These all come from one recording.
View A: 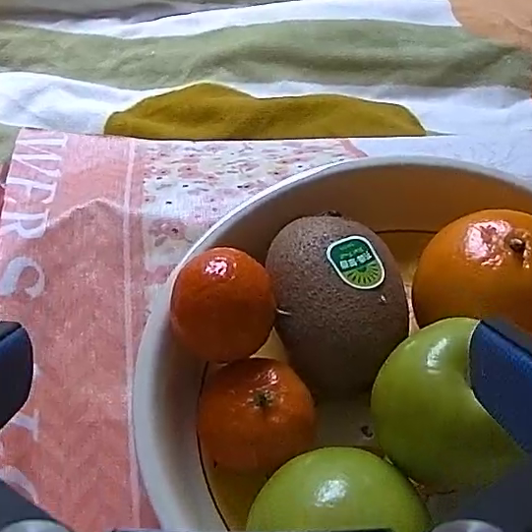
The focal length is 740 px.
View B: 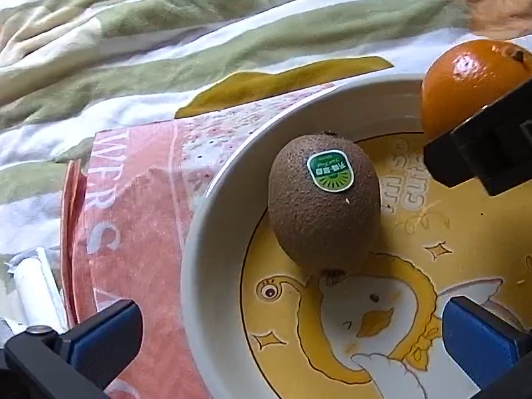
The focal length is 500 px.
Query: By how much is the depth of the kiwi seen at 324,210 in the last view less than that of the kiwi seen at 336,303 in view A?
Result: 3.6cm
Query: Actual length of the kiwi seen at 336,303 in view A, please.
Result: approx. 6.5cm
